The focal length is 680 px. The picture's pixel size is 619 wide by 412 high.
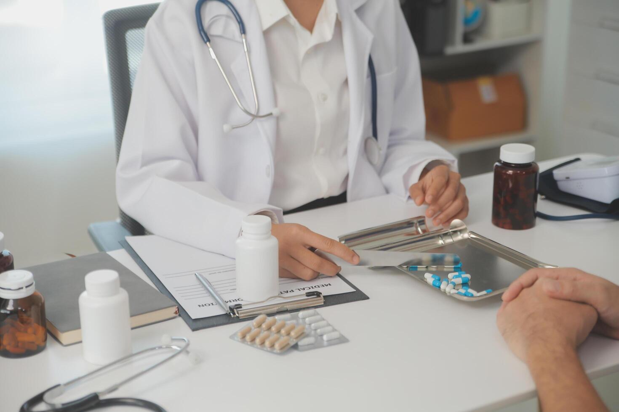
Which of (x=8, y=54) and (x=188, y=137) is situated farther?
(x=8, y=54)

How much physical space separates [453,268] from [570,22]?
183 centimetres

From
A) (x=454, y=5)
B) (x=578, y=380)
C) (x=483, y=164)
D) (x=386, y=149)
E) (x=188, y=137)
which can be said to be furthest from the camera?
(x=483, y=164)

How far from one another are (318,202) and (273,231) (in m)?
0.41

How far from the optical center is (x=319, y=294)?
973mm

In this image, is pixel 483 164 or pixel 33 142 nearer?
pixel 33 142

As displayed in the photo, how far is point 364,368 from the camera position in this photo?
82cm

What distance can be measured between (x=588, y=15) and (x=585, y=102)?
32cm

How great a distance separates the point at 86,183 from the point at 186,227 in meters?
1.30

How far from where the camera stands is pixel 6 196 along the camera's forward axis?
221 cm

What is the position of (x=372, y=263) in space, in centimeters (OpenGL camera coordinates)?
(10, -9, -107)

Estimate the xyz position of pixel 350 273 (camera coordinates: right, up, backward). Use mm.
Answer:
(65, -108, -1078)

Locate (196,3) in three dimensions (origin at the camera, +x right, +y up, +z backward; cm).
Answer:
(-21, 38, -129)

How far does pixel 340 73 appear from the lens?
1443mm

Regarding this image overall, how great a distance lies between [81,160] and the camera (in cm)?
231

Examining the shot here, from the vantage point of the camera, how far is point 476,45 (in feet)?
8.64

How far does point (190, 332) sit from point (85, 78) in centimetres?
154

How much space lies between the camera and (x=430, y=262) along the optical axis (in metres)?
1.05

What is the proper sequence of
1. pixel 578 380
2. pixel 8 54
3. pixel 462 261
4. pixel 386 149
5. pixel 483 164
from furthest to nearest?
pixel 483 164 > pixel 8 54 > pixel 386 149 > pixel 462 261 > pixel 578 380

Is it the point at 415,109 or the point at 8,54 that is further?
the point at 8,54

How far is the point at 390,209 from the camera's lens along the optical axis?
1.36m

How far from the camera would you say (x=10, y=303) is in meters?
0.80

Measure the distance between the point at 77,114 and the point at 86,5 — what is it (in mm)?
356
